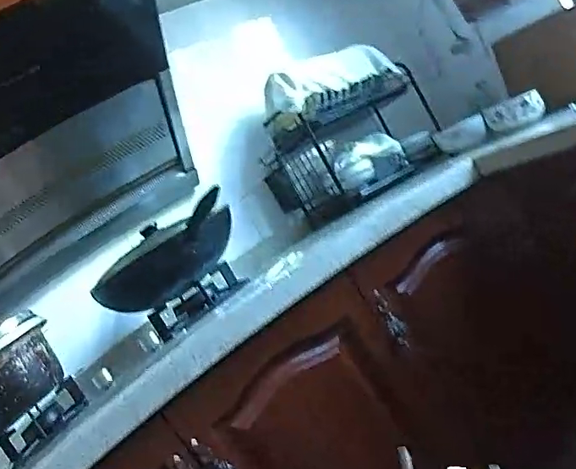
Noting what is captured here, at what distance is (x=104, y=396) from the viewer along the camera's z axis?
0.766m

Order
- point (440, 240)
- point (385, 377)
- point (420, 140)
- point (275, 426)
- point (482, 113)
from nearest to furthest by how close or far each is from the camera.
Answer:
point (275, 426) → point (385, 377) → point (440, 240) → point (482, 113) → point (420, 140)

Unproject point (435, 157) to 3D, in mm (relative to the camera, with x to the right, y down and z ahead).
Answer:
(411, -232, 1464)

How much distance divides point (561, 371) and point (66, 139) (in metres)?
1.325

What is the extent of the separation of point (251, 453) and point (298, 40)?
1.303 meters

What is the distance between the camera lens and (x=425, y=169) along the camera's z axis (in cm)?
132.0

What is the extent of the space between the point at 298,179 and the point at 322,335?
674 millimetres

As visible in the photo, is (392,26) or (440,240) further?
(392,26)

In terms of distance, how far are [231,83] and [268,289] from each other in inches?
34.54

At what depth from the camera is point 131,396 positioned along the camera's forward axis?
71.0 centimetres

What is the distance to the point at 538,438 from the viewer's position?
1.055 meters

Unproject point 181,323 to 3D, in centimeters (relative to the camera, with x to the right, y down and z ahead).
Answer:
(-21.0, 16.2, 99.4)

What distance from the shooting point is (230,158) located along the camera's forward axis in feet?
4.784

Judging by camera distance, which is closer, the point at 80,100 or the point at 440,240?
the point at 440,240

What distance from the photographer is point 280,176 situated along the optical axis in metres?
1.470

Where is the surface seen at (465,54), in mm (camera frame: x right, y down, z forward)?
(536, -617, 1595)

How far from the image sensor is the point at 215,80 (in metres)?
1.491

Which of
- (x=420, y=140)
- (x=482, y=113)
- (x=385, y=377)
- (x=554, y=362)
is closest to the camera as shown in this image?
(x=385, y=377)

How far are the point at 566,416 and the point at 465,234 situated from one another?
1.830 ft

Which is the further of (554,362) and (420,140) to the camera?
(420,140)

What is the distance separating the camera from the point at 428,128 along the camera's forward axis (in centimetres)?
153.2

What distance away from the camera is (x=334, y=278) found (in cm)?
89.7

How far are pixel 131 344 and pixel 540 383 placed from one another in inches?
37.67
